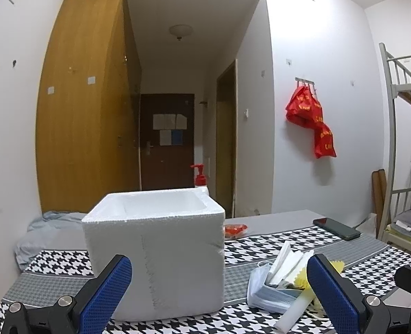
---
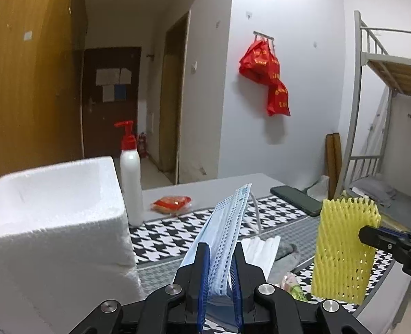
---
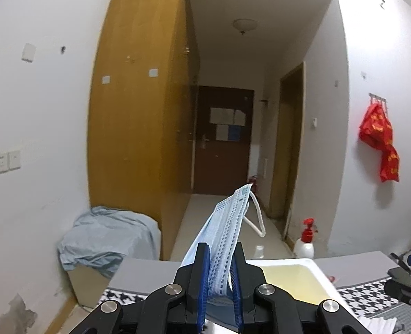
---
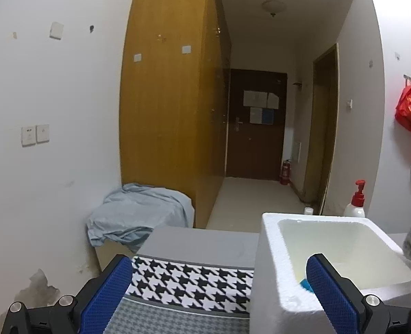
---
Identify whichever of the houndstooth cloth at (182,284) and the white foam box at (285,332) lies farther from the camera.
houndstooth cloth

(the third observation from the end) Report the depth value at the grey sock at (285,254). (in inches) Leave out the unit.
11.9

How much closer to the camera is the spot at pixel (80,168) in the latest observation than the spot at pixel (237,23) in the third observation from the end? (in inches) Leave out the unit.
7.6

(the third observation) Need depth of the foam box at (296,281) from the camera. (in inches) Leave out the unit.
11.6

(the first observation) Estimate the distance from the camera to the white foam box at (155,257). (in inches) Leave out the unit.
9.5

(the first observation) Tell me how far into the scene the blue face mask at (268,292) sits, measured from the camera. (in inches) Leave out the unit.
10.2

